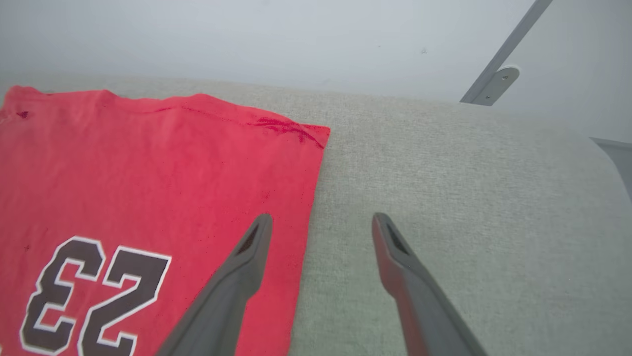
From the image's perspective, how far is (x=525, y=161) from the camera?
0.26 metres

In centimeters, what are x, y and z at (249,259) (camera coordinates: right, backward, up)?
(-2.3, -8.5, -2.8)

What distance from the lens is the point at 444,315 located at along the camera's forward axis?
61 millimetres

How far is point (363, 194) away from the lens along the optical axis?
0.740 ft

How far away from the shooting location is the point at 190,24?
0.34 meters

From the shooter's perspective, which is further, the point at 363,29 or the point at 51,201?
the point at 363,29

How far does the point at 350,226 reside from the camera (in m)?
0.21

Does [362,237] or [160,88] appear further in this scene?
[160,88]

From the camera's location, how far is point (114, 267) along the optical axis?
19.1 centimetres

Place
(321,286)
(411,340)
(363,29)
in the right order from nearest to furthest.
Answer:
(411,340) → (321,286) → (363,29)

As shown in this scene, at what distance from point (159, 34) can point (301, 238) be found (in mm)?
371

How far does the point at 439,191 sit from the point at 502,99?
38.4 cm

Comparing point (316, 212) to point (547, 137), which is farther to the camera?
point (547, 137)

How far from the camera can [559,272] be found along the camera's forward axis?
0.21 metres

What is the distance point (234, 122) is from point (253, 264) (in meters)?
0.20

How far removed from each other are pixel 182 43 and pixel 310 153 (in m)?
0.29

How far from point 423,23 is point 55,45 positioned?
22.20 inches

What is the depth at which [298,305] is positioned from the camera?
7.35 inches

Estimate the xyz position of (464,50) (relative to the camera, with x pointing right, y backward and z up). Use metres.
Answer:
(0.212, -0.349, 0.182)

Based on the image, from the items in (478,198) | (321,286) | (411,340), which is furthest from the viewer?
(478,198)

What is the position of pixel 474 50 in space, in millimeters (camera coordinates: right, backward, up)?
(227, -348, 182)

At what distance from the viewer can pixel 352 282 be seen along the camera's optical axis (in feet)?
0.64

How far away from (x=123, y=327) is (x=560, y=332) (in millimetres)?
345
